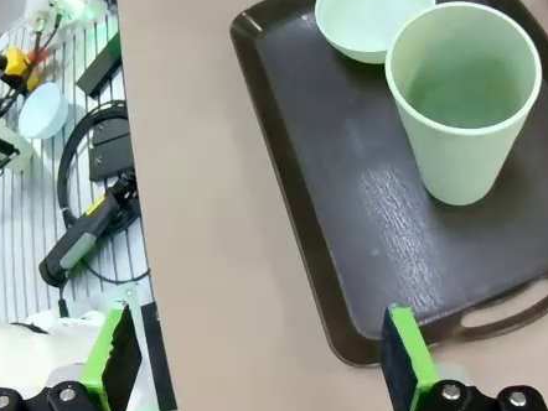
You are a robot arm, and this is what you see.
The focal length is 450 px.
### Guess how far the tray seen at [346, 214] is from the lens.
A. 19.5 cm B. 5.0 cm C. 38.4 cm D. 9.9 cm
C

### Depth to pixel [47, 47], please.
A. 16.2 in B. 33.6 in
B

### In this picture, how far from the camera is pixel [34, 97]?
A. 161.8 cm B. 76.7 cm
B

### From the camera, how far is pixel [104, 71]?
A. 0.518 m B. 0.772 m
B

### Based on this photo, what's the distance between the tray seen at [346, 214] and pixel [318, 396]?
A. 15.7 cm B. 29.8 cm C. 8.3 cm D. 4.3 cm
A

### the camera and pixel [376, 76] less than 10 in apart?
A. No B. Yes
A

